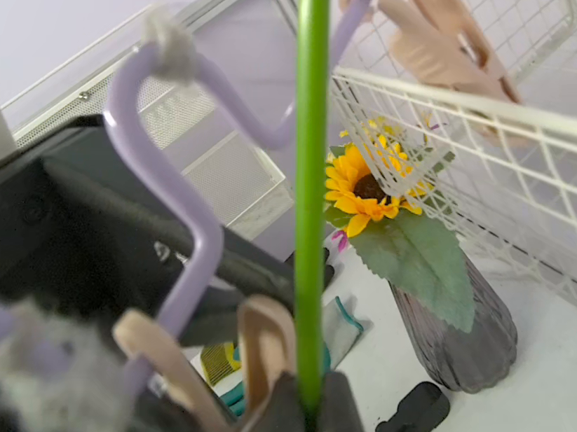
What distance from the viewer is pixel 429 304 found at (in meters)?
0.297

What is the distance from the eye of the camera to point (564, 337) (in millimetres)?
474

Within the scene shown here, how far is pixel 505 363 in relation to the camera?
0.473m

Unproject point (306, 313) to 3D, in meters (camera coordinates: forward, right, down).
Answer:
(0.078, 0.003, 0.014)

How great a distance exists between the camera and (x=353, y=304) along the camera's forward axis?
0.660 m

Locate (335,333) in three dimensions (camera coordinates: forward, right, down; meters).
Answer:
(0.632, 0.062, 0.134)

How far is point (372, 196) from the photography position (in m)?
0.343

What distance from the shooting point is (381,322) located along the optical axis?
614 mm

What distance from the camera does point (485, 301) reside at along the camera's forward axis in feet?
1.501

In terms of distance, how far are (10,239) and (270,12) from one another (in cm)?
62.2

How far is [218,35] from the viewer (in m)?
0.661

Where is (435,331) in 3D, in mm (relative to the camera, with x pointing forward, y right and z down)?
(470, 142, 99)

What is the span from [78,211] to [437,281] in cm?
23.6

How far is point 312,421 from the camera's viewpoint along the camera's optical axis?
86mm
